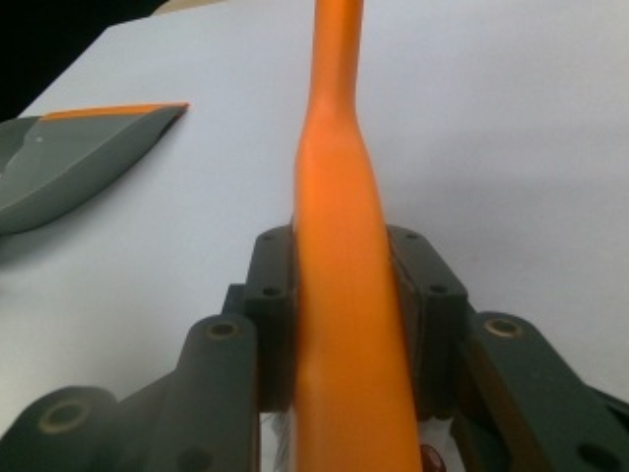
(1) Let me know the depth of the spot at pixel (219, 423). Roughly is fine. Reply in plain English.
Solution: In camera coordinates, the spot at pixel (219, 423) has a depth of 5 cm.
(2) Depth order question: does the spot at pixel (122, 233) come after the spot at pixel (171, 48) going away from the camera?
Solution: no
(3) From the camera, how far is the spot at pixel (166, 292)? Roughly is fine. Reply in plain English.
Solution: The depth of the spot at pixel (166, 292) is 20 cm.
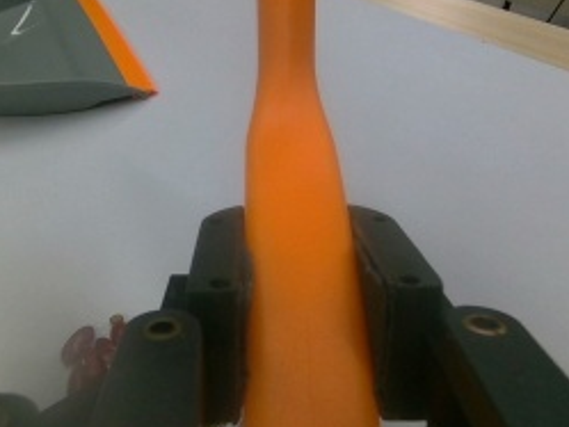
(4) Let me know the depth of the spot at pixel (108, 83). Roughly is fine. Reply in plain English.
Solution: In camera coordinates, the spot at pixel (108, 83) has a depth of 28 cm.
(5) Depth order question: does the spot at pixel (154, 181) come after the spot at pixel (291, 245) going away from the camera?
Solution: yes
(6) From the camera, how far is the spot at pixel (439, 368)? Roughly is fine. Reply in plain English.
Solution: The depth of the spot at pixel (439, 368) is 7 cm.
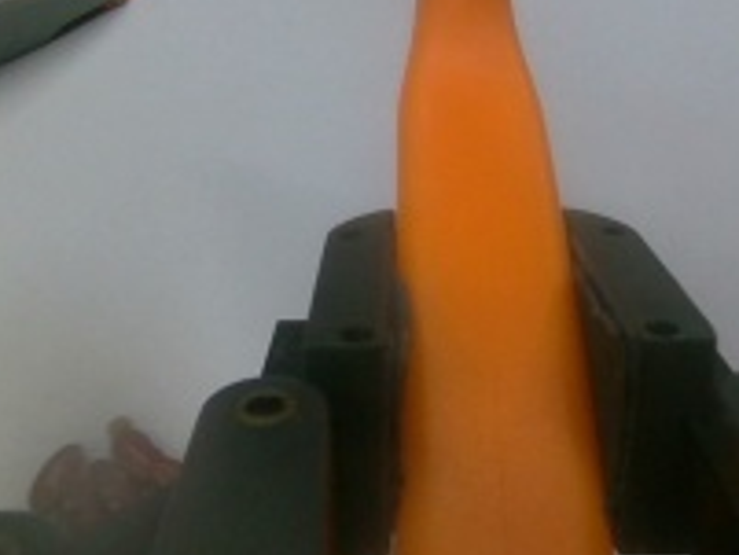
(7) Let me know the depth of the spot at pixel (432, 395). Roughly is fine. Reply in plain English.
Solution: In camera coordinates, the spot at pixel (432, 395) has a depth of 9 cm.
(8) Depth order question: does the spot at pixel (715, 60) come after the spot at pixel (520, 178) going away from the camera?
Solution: yes
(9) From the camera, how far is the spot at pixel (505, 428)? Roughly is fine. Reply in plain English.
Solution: The depth of the spot at pixel (505, 428) is 8 cm.
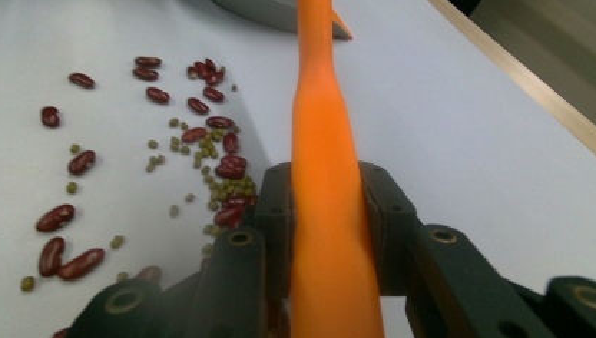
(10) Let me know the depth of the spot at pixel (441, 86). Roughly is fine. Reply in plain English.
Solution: In camera coordinates, the spot at pixel (441, 86) has a depth of 28 cm.
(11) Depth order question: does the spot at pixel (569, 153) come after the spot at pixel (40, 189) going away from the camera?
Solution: yes
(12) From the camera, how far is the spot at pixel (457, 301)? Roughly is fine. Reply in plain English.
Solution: The depth of the spot at pixel (457, 301) is 5 cm.
